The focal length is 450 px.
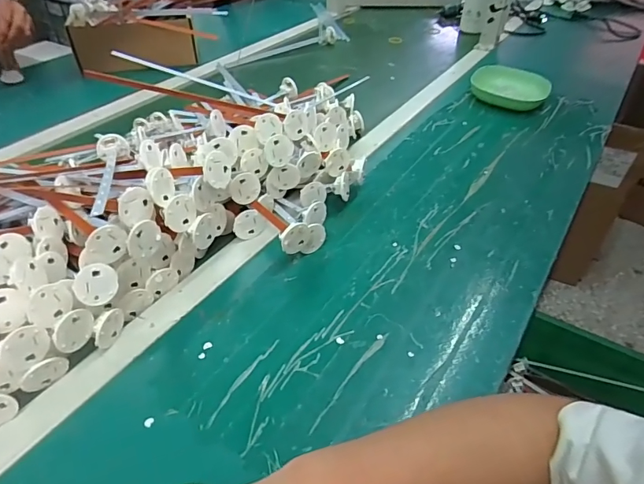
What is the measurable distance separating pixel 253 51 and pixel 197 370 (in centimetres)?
80.9

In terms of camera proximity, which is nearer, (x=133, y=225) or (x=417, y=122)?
(x=133, y=225)

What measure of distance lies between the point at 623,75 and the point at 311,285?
0.783 metres

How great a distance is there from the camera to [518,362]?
3.246ft

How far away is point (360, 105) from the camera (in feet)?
2.776

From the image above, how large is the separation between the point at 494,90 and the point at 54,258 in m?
0.750

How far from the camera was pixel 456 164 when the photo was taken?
2.232 ft

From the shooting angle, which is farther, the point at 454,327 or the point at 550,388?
the point at 550,388

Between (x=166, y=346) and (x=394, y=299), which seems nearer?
(x=166, y=346)

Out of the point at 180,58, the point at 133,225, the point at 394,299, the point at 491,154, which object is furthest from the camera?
the point at 180,58

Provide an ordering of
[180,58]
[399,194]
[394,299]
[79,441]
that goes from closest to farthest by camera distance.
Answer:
[79,441], [394,299], [399,194], [180,58]

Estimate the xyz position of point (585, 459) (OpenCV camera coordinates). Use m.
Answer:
(0.173, 0.143, 0.293)

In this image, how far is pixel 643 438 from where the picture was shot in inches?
11.11

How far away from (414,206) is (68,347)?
0.438 m

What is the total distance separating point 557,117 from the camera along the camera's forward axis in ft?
2.556

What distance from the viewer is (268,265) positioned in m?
0.522

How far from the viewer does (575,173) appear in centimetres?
66.3

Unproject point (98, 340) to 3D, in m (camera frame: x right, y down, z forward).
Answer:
(-0.207, 0.091, 0.413)

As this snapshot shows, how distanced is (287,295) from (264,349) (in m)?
0.072

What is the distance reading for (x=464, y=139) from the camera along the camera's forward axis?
2.400ft

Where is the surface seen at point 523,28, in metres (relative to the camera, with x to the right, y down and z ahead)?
(0.495, -0.522, 1.091)

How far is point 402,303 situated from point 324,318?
0.088 meters

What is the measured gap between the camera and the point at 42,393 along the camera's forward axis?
1.304 ft
